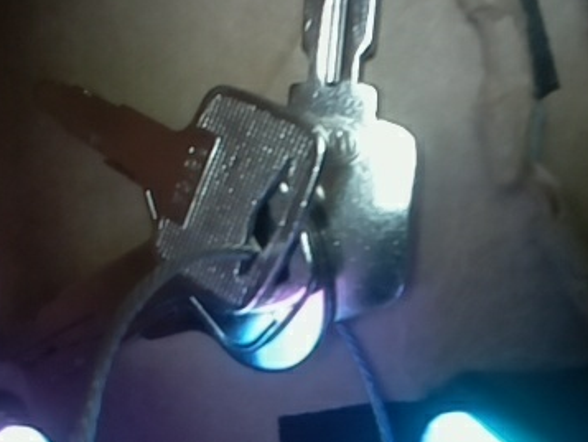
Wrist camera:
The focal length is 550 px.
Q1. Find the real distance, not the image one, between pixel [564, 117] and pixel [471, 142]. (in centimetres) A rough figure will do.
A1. Estimated: 1 centimetre.

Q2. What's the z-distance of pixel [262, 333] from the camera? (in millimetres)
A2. Approximately 76 millimetres.

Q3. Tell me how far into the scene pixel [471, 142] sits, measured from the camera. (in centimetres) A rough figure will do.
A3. 7 centimetres.

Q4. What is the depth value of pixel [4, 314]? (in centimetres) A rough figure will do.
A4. 9 centimetres or so.

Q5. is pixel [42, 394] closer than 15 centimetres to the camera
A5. yes

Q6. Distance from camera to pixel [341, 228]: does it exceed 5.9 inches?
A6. no

